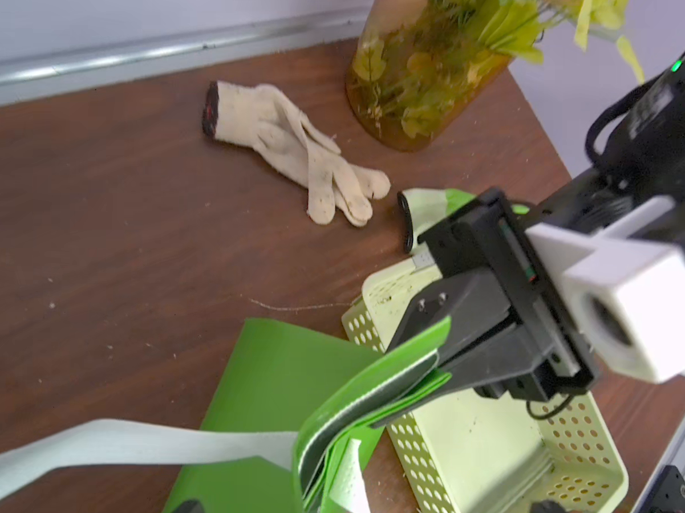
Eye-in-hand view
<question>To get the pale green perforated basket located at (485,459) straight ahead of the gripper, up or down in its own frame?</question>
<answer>down</answer>
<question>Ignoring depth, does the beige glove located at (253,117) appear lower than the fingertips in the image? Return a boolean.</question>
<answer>false</answer>
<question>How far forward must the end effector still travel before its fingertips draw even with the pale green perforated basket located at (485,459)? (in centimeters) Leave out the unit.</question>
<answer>24.2</answer>
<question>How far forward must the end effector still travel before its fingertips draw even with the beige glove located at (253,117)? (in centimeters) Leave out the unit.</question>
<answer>38.1</answer>
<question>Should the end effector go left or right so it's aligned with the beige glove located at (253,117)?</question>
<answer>left</answer>
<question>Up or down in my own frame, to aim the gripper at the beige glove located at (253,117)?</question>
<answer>up</answer>
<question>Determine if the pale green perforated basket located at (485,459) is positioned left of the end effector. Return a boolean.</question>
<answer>false</answer>
